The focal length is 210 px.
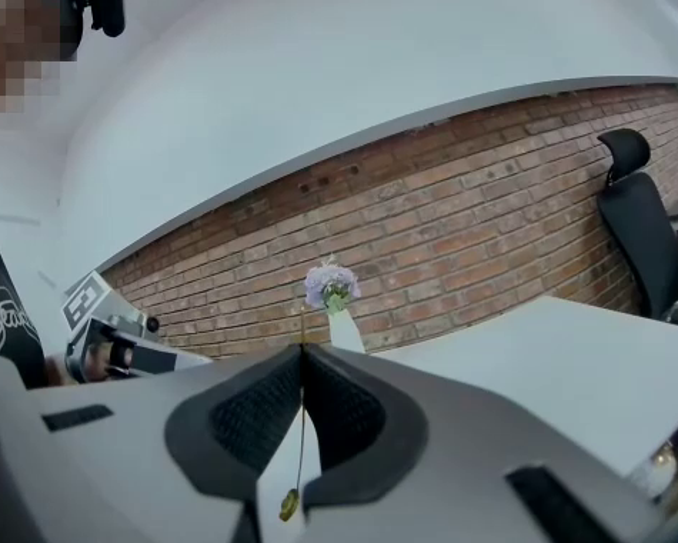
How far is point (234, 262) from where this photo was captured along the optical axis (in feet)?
2.71

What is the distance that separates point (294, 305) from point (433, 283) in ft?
1.60

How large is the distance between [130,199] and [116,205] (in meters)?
0.17

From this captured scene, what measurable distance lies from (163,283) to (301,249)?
0.80 m

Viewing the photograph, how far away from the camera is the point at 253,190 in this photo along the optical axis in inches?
31.09

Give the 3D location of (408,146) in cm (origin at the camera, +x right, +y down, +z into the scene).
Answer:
(26.3, -43.3, 68.6)

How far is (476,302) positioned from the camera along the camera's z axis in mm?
689

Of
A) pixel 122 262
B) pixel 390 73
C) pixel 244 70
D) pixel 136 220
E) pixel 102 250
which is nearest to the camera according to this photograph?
pixel 390 73

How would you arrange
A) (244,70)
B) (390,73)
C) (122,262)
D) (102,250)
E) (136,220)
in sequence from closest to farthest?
1. (390,73)
2. (244,70)
3. (136,220)
4. (102,250)
5. (122,262)

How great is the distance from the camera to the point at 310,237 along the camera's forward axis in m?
0.77

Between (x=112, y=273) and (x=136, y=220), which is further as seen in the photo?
(x=112, y=273)

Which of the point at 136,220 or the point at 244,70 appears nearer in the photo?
the point at 244,70

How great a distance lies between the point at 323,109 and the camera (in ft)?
1.91

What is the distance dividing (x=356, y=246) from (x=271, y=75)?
2.428 ft

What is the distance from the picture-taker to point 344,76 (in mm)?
560

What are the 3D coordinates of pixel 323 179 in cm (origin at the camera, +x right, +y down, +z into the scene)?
(-5.2, -33.7, 74.4)

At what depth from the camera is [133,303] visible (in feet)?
3.18

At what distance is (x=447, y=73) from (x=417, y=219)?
506 millimetres

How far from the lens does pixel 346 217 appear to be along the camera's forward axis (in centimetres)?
74.2

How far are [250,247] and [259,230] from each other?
7.9 centimetres

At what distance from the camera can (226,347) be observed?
85.6 cm

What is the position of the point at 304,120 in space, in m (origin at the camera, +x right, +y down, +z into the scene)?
(-0.099, -0.490, 0.594)

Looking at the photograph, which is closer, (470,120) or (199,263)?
(470,120)
